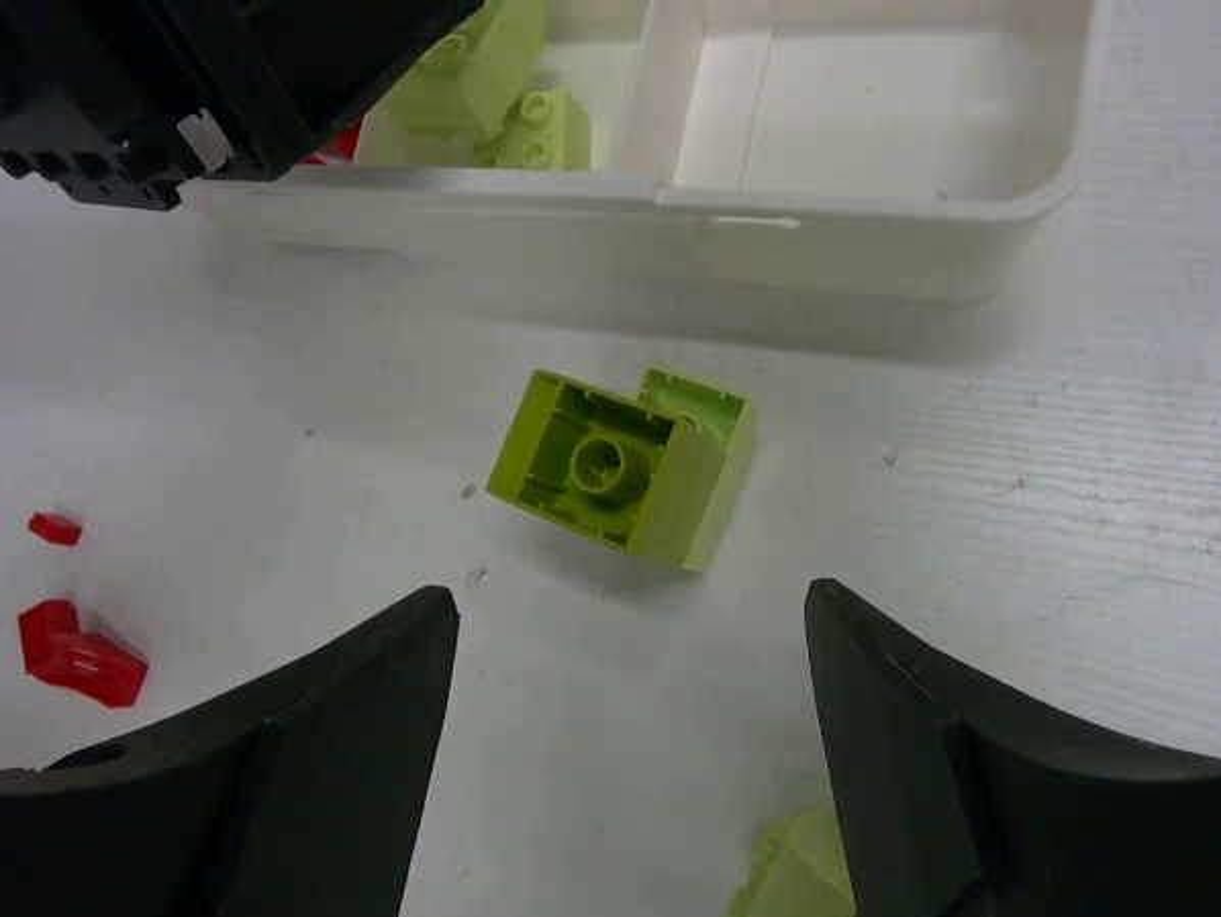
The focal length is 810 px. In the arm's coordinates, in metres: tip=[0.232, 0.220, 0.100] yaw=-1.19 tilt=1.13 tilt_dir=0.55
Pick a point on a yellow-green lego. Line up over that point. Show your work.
Yellow-green lego: at (460, 90)
Spot straight below the gripper: (737, 627)
Error right in the image: about -0.063 m
Error up in the image: about 0.151 m
Image right, in the arm's axes = (cos(yaw), sin(yaw)) = (cos(-1.19), sin(-1.19)) = (0.372, -0.928)
Image up, in the arm's axes = (-sin(yaw), cos(yaw)) = (0.928, 0.372)
Move = error right * image right + error up * image up = -0.063 * (0.372, -0.928) + 0.151 * (0.928, 0.372) = (0.117, 0.115) m
Goal = tip + move = (0.232, 0.220) + (0.117, 0.115) = (0.349, 0.335) m
Length of the move = sqrt(0.117^2 + 0.115^2) = 0.164 m
Already lined up (within 0.02 m)? 0.164 >= 0.02, so no
